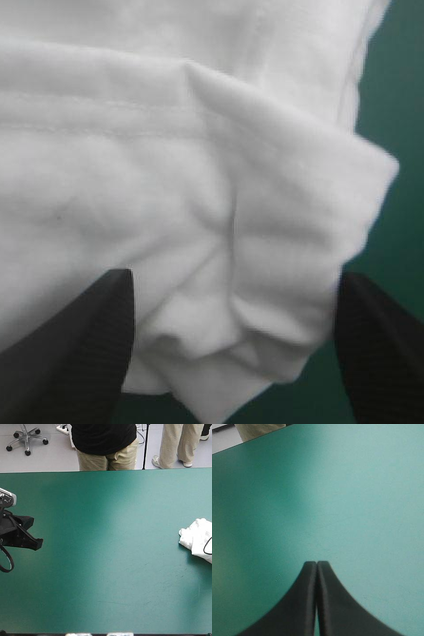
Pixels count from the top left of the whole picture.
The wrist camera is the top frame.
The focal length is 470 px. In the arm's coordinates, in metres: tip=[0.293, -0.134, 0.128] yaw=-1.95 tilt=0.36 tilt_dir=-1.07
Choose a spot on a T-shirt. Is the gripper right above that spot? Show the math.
T-shirt: pixel (165, 165)
Spot straight below the gripper: (228, 294)
Gap right in the picture ~ -0.017 m
Gap up in the picture ~ 0.035 m
Picture right, in the arm's axes = (cos(yaw), sin(yaw)) = (cos(-1.95), sin(-1.95)) = (-0.370, -0.929)
Picture up, in the arm's axes = (-sin(yaw), cos(yaw)) = (0.929, -0.370)
Move = gap right * picture right + gap up * picture up = -0.017 * (-0.370, -0.929) + 0.035 * (0.929, -0.370) = (0.039, 0.003) m
Target = tip + move = (0.293, -0.134) + (0.039, 0.003) = (0.332, -0.131) m
Distance to move = sqrt(0.039**2 + 0.003**2) = 0.039 m
Lined up (within 0.02 m)? 0.039 >= 0.02, so no
